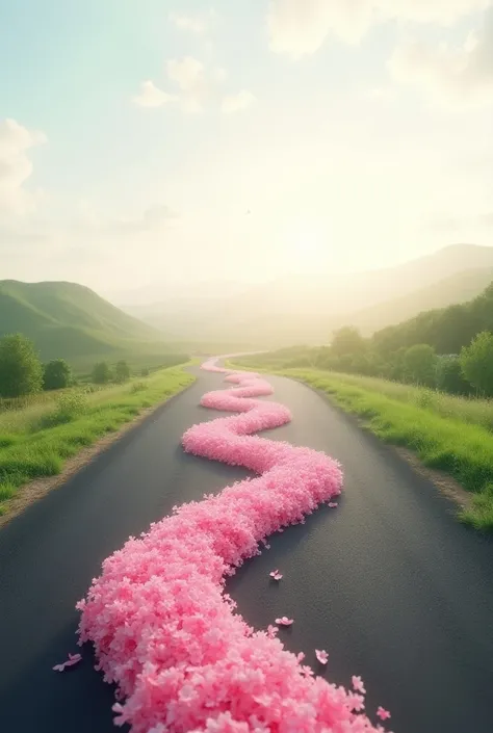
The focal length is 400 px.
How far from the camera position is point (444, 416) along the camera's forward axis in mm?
19438

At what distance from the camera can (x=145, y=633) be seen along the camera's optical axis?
5180 mm

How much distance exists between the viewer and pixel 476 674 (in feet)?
16.7

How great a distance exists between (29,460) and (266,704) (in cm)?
1191

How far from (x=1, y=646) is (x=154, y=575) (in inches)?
88.2

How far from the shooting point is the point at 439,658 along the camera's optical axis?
533 cm

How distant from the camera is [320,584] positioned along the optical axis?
6973 millimetres

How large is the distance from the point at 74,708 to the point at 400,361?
72979 millimetres

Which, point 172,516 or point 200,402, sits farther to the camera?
point 200,402

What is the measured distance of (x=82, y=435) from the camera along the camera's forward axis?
55.9 ft

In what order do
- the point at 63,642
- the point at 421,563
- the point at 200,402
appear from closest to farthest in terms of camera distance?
the point at 63,642
the point at 421,563
the point at 200,402

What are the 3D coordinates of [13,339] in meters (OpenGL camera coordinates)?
(-32.73, 3.79, -56.56)

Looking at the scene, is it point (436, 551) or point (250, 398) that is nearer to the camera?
point (436, 551)

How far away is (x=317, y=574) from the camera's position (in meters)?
7.30

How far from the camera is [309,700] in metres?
4.33

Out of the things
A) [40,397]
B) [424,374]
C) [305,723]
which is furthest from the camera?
[424,374]

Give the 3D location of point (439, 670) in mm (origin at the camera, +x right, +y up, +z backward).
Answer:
(2458, -3869, -5141)

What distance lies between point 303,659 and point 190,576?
85.3 inches

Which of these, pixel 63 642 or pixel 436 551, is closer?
pixel 63 642

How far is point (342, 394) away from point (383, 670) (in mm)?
24989

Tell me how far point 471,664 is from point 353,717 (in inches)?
79.0

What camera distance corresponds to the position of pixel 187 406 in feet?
90.3

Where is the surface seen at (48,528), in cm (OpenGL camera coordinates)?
(-459, -376, -935)
